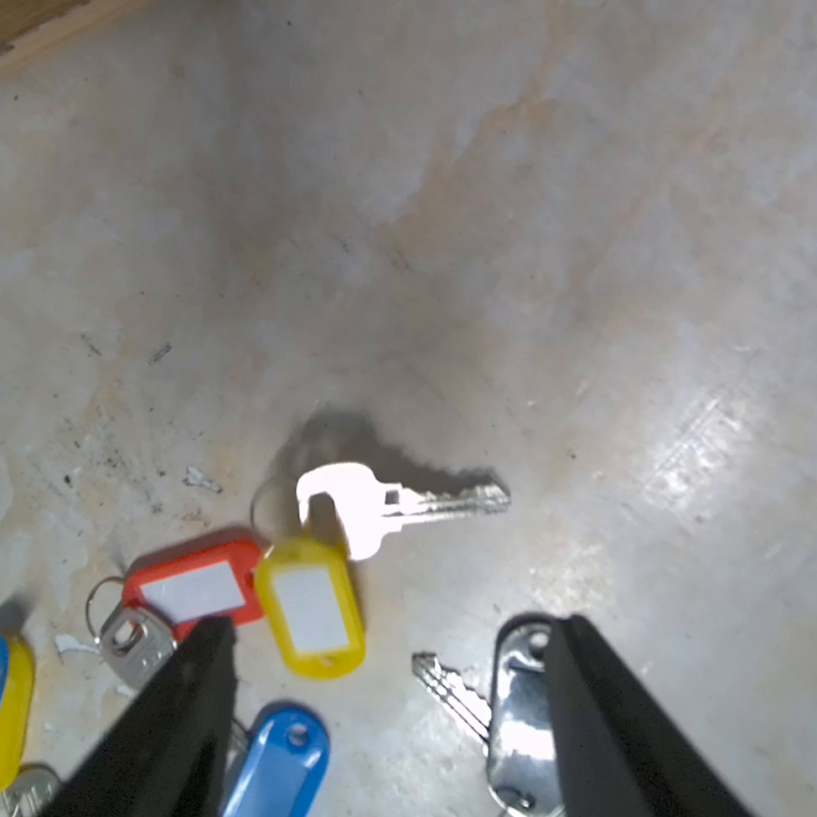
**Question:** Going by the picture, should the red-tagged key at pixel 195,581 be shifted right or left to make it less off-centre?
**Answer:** right

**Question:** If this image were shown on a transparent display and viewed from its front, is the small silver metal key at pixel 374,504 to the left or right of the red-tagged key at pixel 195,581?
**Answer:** right

